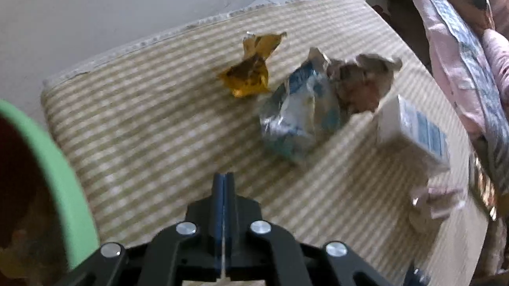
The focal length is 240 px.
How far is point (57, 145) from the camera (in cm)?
16.1
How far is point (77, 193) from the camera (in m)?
0.14
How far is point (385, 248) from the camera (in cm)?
17.1
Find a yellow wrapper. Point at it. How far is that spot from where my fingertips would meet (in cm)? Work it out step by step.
Where the fingertips would meet: at (224, 182), depth ≈ 13.1 cm
Yellow wrapper: at (247, 78), depth ≈ 20.2 cm
Ahead = object depth − fingertip depth = 20.2 − 13.1 = 7.1 cm
Right of the fingertips ≈ 1.9 cm
Down from the fingertips ≈ -6.9 cm
Straight-line distance = √(ahead² + right² + down²) = √(7.1² + 1.9² + (-6.9)²) = 10.1 cm
